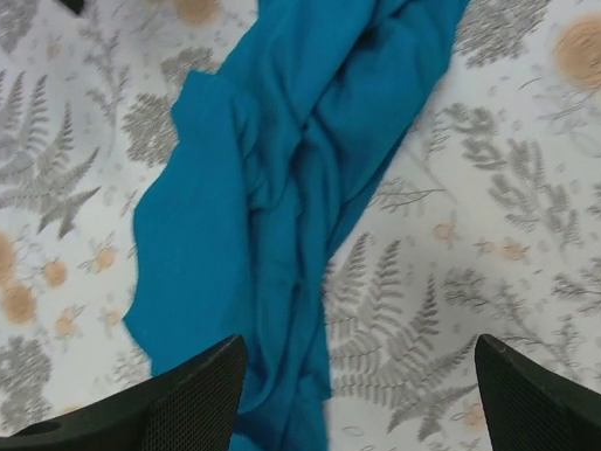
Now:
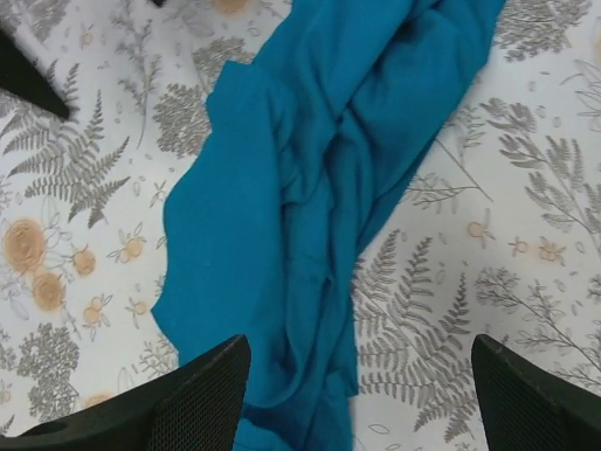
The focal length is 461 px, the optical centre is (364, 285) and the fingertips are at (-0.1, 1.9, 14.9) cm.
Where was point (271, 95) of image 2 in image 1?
[235, 103]
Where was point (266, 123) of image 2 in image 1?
[229, 131]
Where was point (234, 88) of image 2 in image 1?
[198, 97]
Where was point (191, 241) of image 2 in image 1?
[160, 249]
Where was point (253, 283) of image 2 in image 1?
[222, 289]
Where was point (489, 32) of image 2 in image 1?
[449, 39]
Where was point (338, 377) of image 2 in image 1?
[311, 381]
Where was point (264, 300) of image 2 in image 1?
[234, 306]
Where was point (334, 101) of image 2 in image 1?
[299, 108]
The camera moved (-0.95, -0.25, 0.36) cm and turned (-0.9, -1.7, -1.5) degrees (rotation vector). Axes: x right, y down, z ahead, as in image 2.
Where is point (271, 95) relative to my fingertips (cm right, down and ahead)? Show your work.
Match in image 1: (235, 103)
Lens distortion: small, but the shift is too small to rely on once the turn is undone
Depth ~ 21.4 cm
Right of the camera = (x - centre x) * depth / focal length = (271 - 364) * 21.4 / 461 = -4.3 cm
Down from the camera = (y - centre y) * depth / focal length = (95 - 285) * 21.4 / 461 = -8.8 cm
From the fingertips = (right, down, depth) - fingertips = (-4.3, -8.8, 21.4) - (-0.1, 1.9, 14.9) = (-4.2, -10.7, 6.5) cm
Between the fingers? no
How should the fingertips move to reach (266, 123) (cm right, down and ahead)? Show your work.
Match in image 1: (229, 131)
Lens distortion: small
With the camera's turn undone = (229, 131) rotated by (0.9, 1.7, 1.5) degrees = (247, 121)
Shift in x = 247 - 266 = -19 px
Pixels from centre = 247 - 364 = -117 px
Depth = (focal length * move right - pixels from centre * move ahead) / shift = (461 * (-0.95) - (-117) * 0.36) / (-19) = (-437.95 - (-42.12)) / (-19) = -395.83 / (-19) = 20.8 cm
Right of the camera = (x - centre x) * depth / focal length = (266 - 364) * 20.8 / 461 = -4.4 cm
Down from the camera = (y - centre y) * depth / focal length = (123 - 285) * 20.8 / 461 = -7.3 cm
From the fingertips = (right, down, depth) - fingertips = (-4.4, -7.3, 20.8) - (-0.1, 1.9, 14.9) = (-4.3, -9.2, 5.9) cm
Between the fingers? no
